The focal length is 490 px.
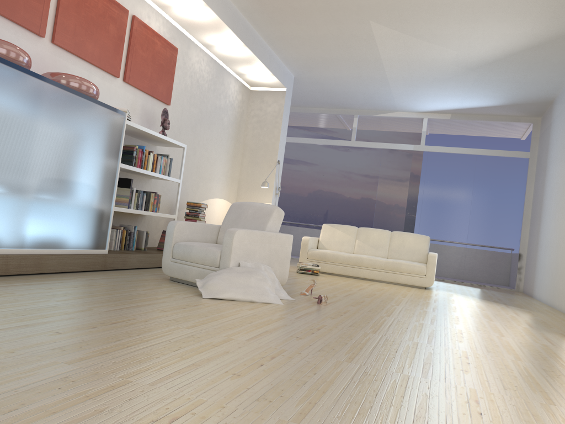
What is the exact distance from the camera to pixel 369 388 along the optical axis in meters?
2.01

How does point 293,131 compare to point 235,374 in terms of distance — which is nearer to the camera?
point 235,374

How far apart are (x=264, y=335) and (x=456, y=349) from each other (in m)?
1.24

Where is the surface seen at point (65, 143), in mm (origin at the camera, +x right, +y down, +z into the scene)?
(-1818, -575, 4098)

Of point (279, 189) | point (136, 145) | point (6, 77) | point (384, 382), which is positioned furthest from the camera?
point (279, 189)

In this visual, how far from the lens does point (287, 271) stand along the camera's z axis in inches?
189

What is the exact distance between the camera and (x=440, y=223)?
34.4ft

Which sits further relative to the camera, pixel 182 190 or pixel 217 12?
pixel 182 190

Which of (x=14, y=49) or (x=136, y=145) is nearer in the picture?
(x=14, y=49)

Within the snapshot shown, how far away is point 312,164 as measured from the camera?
53.4ft

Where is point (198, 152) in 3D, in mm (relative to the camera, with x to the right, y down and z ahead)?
(-1306, -935, 7642)

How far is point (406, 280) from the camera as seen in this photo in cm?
756

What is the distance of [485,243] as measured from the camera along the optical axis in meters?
10.2

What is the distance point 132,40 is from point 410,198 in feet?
22.9

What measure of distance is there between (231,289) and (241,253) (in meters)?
0.43

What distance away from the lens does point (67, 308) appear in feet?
9.18

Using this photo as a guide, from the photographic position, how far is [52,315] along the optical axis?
2584mm

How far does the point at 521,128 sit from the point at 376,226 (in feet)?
12.4

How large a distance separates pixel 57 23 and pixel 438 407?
469cm

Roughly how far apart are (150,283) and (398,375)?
262 centimetres

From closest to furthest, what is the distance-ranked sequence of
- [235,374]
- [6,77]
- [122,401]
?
[122,401] < [235,374] < [6,77]

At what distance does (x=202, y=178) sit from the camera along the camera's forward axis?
7855 millimetres

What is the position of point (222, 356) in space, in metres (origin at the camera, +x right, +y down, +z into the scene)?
(-0.27, 0.65, 2.21)
